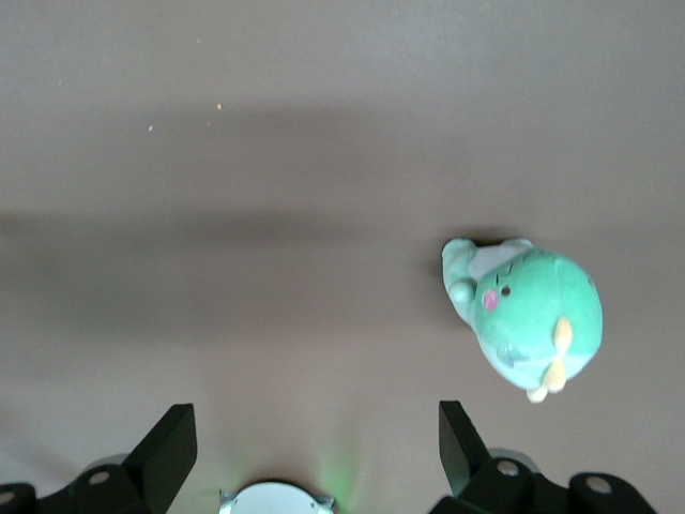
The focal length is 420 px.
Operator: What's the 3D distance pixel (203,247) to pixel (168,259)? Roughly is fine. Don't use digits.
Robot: Five centimetres
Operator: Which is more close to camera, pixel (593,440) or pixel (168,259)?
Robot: Pixel (168,259)
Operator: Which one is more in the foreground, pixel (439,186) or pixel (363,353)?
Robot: Pixel (439,186)
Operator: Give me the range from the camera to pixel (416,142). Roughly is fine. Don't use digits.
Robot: Forty-four centimetres
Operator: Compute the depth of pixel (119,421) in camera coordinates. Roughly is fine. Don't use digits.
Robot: Sixty-two centimetres
